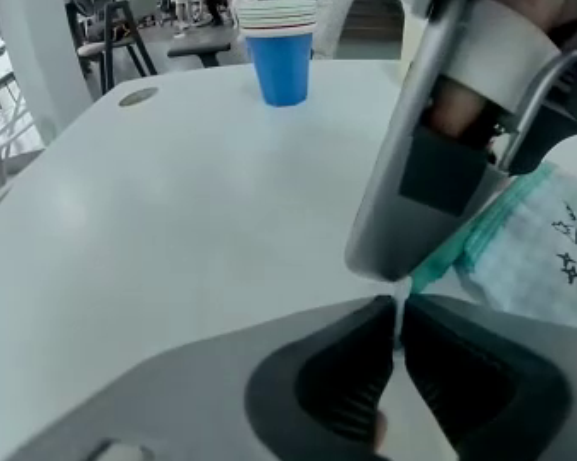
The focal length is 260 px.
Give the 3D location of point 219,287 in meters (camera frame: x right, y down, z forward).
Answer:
(-0.035, 0.029, 0.139)

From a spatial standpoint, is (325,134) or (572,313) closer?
(572,313)

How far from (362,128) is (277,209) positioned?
111mm

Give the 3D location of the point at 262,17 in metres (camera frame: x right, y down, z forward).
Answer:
(-0.036, -0.171, 0.179)

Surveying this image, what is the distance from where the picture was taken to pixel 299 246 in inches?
5.71

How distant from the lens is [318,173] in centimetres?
18.0

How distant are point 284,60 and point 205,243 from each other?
0.560 feet

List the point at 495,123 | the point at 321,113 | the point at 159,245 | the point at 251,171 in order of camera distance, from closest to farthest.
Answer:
the point at 495,123
the point at 159,245
the point at 251,171
the point at 321,113

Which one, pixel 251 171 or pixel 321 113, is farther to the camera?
pixel 321 113

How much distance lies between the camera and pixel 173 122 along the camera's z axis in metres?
0.265

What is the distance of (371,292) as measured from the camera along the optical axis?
0.392ft

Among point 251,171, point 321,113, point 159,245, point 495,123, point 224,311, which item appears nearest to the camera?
point 495,123

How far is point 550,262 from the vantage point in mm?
83

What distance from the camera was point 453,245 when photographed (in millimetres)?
107

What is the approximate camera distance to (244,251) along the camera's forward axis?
15.0 cm

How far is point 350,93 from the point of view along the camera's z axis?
26.1 centimetres

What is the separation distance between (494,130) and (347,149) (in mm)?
139

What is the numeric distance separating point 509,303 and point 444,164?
74mm

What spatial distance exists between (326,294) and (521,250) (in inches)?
3.88

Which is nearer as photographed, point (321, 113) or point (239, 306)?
point (239, 306)

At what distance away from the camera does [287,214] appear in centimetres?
16.1

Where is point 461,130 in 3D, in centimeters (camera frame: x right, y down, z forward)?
(5.3, -3.1, 6.4)

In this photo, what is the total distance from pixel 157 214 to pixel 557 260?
235mm
